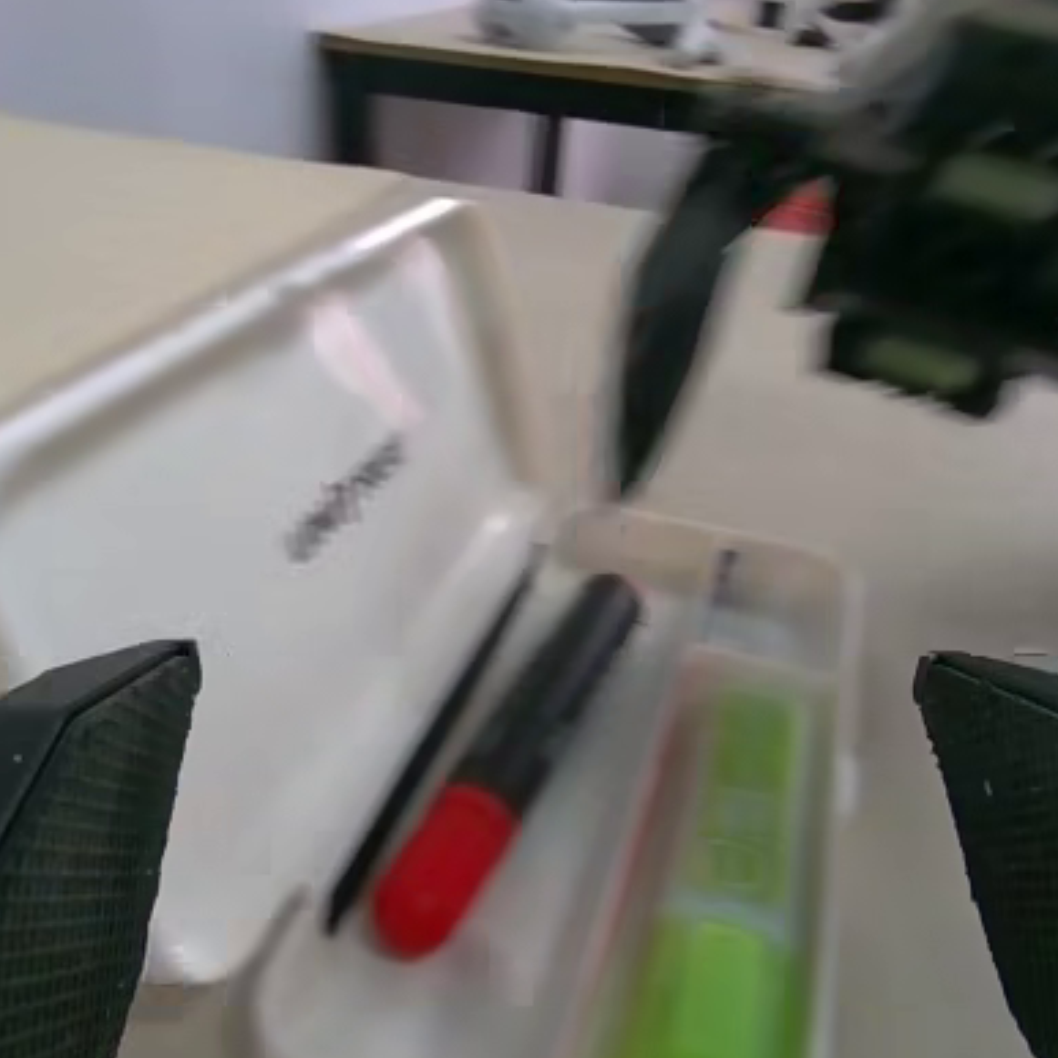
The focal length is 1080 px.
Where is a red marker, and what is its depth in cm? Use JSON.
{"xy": [493, 783], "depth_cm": 22.3}
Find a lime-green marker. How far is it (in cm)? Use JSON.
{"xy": [703, 919], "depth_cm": 20.3}
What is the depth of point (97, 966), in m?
0.07
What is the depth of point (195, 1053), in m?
0.17
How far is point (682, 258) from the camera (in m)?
0.18
